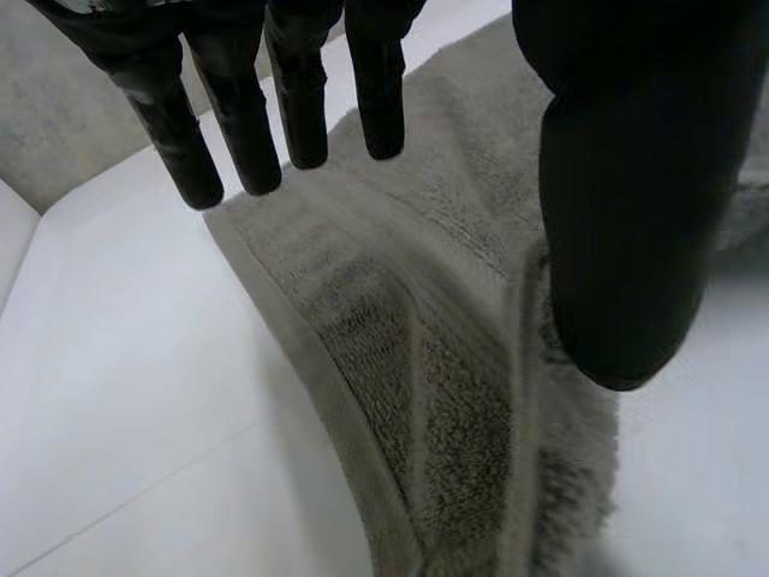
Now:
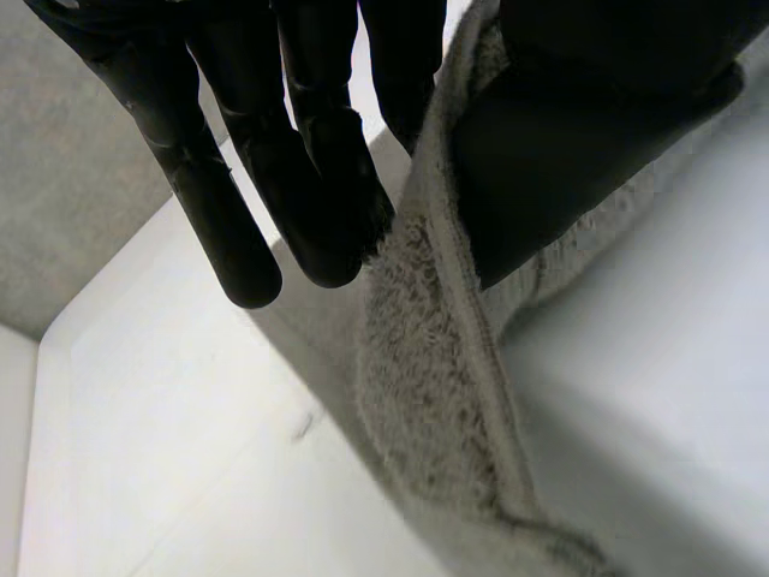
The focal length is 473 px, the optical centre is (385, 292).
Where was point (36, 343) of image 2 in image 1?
[38, 214]
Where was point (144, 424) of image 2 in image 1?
[132, 346]
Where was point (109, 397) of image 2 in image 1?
[100, 299]
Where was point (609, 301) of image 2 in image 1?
out of view
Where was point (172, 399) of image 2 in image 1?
[173, 327]
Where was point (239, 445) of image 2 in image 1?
[246, 416]
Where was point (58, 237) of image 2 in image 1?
[93, 105]
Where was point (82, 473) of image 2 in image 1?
[43, 379]
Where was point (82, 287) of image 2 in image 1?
[104, 169]
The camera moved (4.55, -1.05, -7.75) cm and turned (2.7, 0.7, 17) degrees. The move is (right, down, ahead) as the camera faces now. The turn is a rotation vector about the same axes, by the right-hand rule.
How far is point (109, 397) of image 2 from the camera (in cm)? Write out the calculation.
Same point in image 1: (100, 299)
Lens distortion: small
Without the rotation = (100, 299) rotated by (-2.7, -0.7, -17) degrees = (108, 406)
Parallax in y = 406 - 397 = 9 px, too small to triangulate
Estimated depth ≈ 44.5 cm
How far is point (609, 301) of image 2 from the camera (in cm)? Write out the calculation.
Same point in image 1: out of view, so can't triangulate
Estimated depth ≈ 21.0 cm
